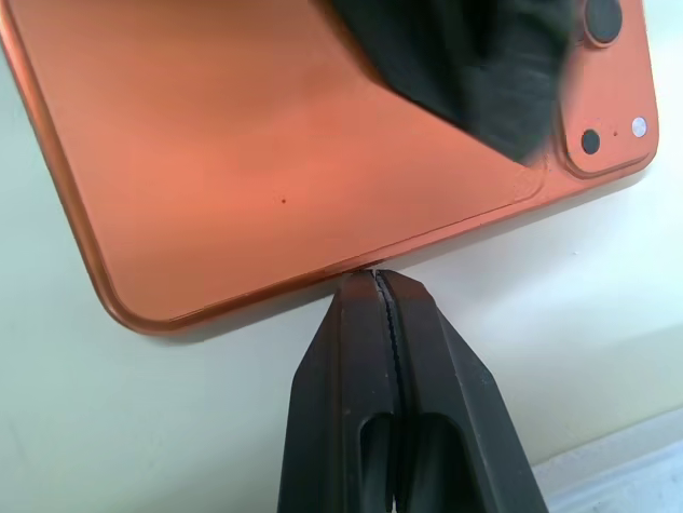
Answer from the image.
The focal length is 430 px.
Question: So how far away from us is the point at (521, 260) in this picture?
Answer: It's 4.5 in away.

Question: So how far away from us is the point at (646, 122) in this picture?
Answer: It's 4.8 in away.

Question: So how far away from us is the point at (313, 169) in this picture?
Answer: It's 3.5 in away.

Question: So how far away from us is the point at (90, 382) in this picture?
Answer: It's 3.5 in away.

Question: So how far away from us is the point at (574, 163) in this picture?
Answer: It's 4.3 in away.

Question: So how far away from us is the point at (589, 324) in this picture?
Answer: It's 4.6 in away.

